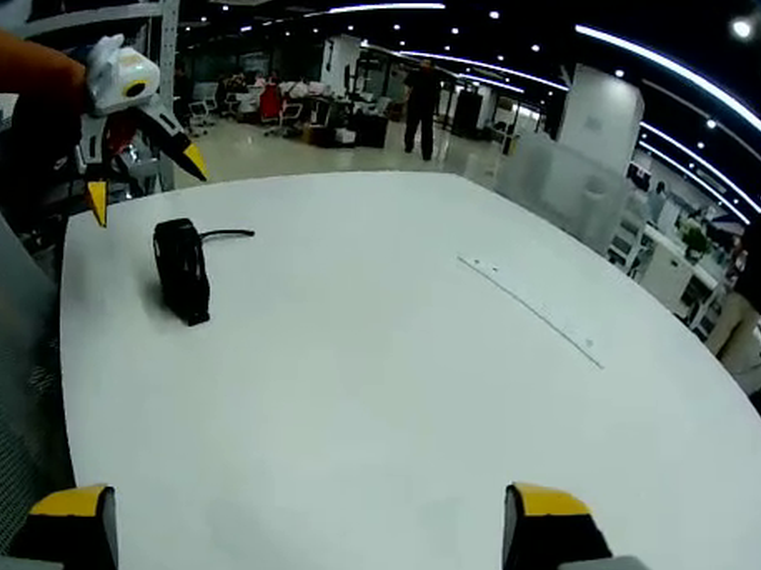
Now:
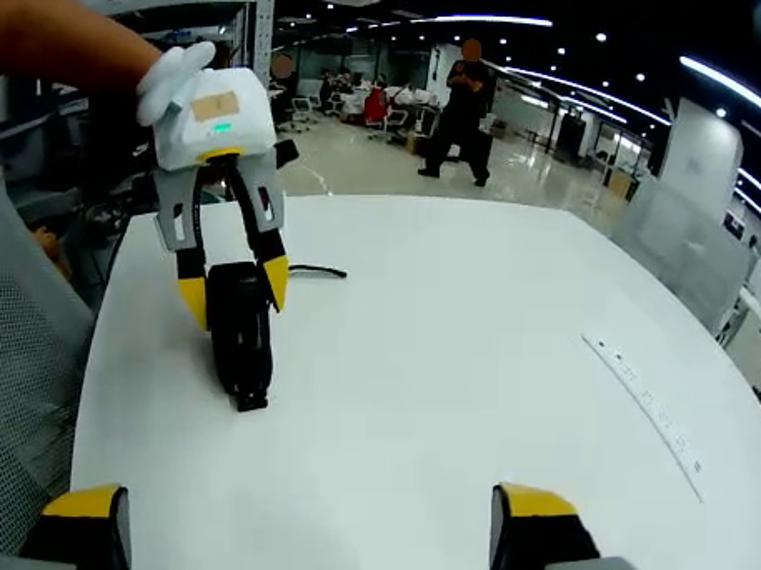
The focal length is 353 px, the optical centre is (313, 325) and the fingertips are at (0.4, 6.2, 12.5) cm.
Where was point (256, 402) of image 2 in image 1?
[201, 317]
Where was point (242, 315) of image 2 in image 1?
[185, 249]
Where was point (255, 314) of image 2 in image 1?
[193, 247]
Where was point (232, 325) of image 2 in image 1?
[178, 260]
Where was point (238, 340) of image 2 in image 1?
[184, 268]
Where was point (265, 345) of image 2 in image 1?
[203, 275]
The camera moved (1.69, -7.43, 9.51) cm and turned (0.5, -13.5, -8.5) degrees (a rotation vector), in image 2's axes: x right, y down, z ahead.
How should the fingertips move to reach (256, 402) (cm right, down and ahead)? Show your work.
Same point in image 1: (201, 317)
Lens distortion: small
With the camera's turn undone = (201, 317) rotated by (-0.5, 13.5, 8.5) degrees = (289, 311)
Shift in y = 311 - 402 = -91 px
Pixels from centre = 311 - 325 = -14 px
Depth = (focal length * move down - pixels from centre * move ahead) / shift = (353 * (-7.43) - (-14) * 9.51) / (-91) = (-2622.79 - (-133.14)) / (-91) = -2489.65 / (-91) = 27.4 cm
Right of the camera = (x - centre x) * depth / focal length = (256 - 313) * 27.4 / 353 = -4.4 cm
Down from the camera = (y - centre y) * depth / focal length = (402 - 325) * 27.4 / 353 = 6.0 cm
Offset = (right, down, depth) - fingertips = (-4.4, 6.0, 27.4) - (0.4, 6.2, 12.5) = (-4.8, -0.2, 14.9) cm
If I closed now, would that point be between the fingertips? no
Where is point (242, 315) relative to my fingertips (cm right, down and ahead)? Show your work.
Same point in image 1: (185, 249)
Lens distortion: too large to triangulate
Estimated depth ~ 25.0 cm
Right of the camera = (x - centre x) * depth / focal length = (242 - 313) * 25.0 / 353 = -5.0 cm
Down from the camera = (y - centre y) * depth / focal length = (315 - 325) * 25.0 / 353 = -0.7 cm
Offset = (right, down, depth) - fingertips = (-5.0, -0.7, 25.0) - (0.4, 6.2, 12.5) = (-5.4, -6.9, 12.5) cm
If I closed now, would that point be between the fingertips? no
